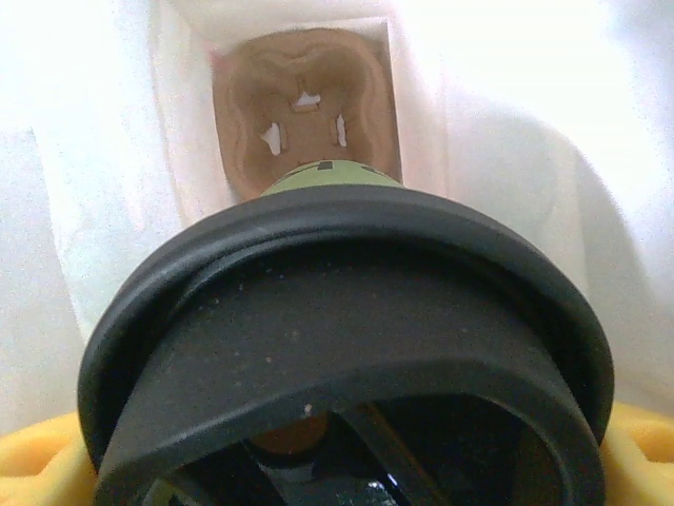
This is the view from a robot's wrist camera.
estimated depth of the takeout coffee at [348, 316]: 5.1 centimetres
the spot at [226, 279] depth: 6.2 centimetres
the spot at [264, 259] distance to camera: 6.2 centimetres
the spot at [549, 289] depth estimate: 6.1 centimetres
